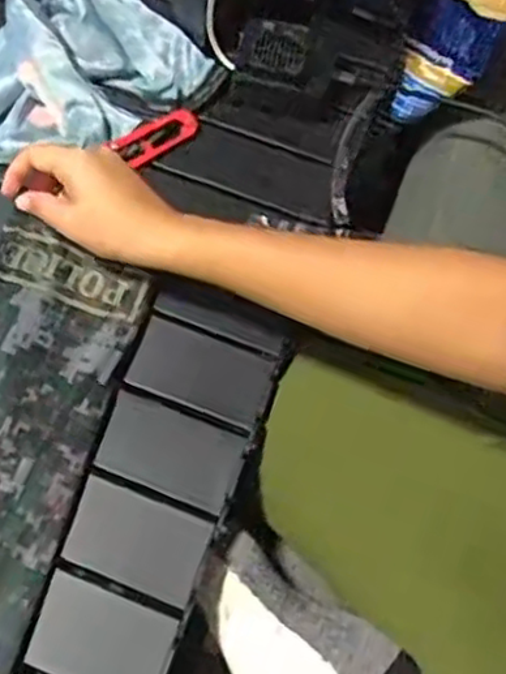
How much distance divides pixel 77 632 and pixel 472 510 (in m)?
0.250

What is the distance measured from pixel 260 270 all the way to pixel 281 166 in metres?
0.184

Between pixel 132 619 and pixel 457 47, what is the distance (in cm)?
51.2

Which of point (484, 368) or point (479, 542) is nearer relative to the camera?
point (484, 368)

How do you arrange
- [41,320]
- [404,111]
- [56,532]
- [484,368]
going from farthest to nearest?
[404,111] > [41,320] > [56,532] > [484,368]

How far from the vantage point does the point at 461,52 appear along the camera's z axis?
677 millimetres

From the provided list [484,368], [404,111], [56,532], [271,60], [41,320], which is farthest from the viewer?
[404,111]

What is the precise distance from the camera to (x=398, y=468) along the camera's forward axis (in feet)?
1.747

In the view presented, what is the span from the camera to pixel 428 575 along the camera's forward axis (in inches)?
20.44

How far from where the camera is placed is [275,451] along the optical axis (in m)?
0.542

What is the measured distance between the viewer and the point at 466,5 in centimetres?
65.6

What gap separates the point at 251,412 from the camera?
546 millimetres

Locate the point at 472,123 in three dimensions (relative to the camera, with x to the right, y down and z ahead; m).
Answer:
(0.188, -0.185, 0.698)

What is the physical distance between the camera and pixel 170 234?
1.647ft

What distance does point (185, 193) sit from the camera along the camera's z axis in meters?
0.612

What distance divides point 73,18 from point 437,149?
338 millimetres

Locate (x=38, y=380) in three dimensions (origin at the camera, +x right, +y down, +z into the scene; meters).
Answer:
(-0.140, 0.027, 0.523)

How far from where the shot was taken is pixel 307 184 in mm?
645

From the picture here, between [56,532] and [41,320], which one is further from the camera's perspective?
[41,320]

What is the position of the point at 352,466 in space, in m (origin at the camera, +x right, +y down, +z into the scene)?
(0.063, 0.082, 0.535)

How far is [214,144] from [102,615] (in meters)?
0.352

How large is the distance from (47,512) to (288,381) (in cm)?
18.0

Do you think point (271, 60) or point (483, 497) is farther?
point (271, 60)
